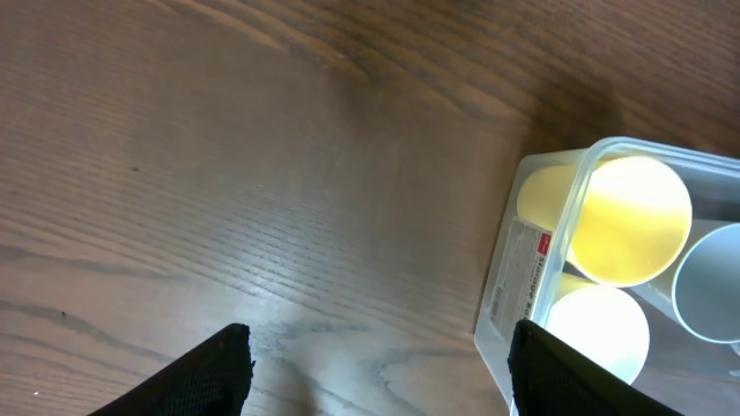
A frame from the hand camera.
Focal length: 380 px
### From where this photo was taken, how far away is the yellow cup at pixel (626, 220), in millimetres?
241 mm

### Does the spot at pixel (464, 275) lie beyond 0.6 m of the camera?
no

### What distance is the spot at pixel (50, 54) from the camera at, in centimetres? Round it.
25 cm

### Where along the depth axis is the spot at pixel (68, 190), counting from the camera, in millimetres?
261 mm

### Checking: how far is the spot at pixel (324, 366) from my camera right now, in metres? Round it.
0.30 m

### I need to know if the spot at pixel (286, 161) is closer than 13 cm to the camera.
no

